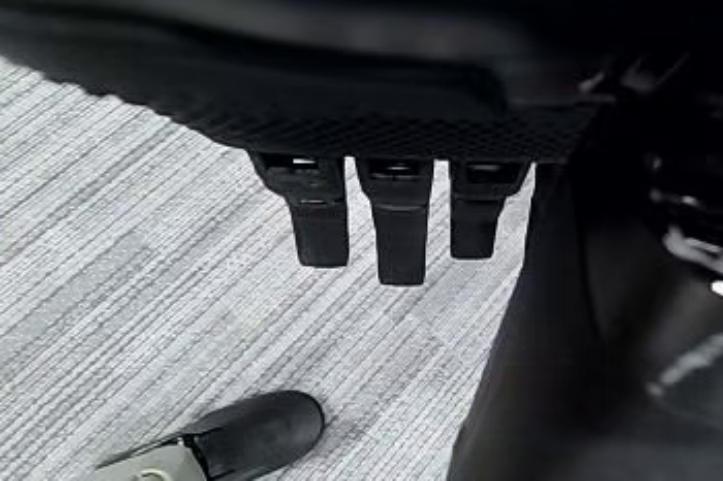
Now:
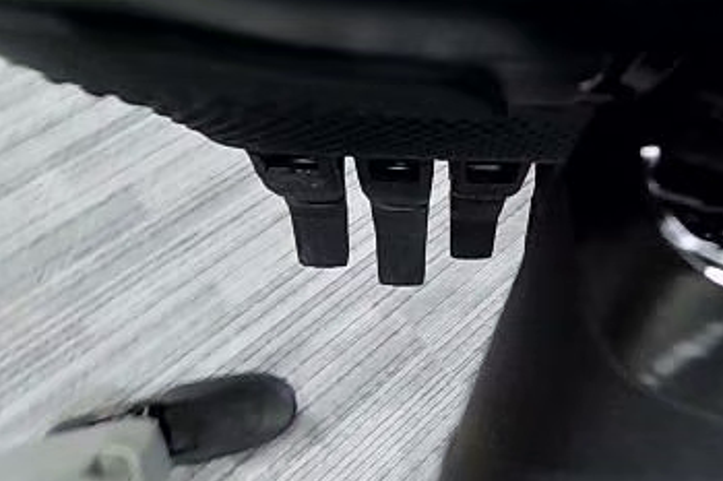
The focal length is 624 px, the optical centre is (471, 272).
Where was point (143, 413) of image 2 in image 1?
[177, 444]
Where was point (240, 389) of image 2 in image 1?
[268, 408]
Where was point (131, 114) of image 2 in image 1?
[127, 153]
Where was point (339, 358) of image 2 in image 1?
[360, 366]
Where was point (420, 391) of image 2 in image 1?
[443, 388]
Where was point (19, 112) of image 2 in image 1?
[18, 171]
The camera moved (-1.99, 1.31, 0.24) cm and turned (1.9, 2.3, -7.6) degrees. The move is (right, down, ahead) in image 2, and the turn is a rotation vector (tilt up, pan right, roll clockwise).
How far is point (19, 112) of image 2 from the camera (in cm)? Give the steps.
Same point in image 1: (18, 171)
Lens distortion: small
With the camera's turn undone = (18, 171) rotated by (-1.9, -2.3, 7.6) degrees = (-2, 127)
Disparity in x = -2 - 19 = -21 px
Pixels from centre = -2 - 471 = -473 px
Depth = (focal length × move right - pixels from centre × move ahead) / disparity = (624 × (-1.99) - (-473) × 0.24) / (-21) = (-1241.76 - (-113.52)) / (-21) = -1128.24 / (-21) = 53.7 cm
